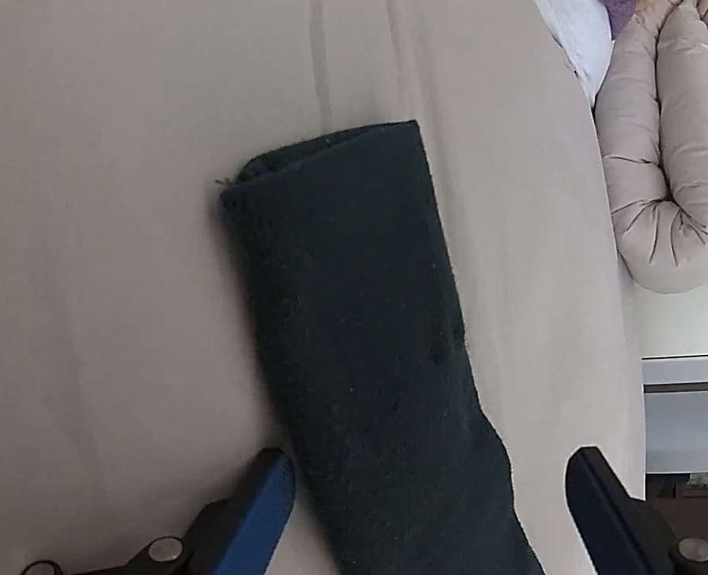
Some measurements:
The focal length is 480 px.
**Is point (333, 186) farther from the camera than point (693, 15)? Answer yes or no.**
No.

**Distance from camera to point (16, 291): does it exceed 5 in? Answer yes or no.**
No.

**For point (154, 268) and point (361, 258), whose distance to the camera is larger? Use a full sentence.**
For point (154, 268) versus point (361, 258), the deeper object is point (361, 258).

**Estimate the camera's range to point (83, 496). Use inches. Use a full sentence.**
Point (83, 496) is at a depth of 3.1 in.

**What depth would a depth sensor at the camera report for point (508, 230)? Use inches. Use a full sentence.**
Point (508, 230) is at a depth of 11.6 in.

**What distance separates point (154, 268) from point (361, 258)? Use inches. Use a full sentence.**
Going straight from point (154, 268) to point (361, 258) covers 2.6 in.

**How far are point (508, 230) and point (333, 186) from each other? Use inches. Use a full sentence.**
The real-world distance between point (508, 230) and point (333, 186) is approximately 7.4 in.

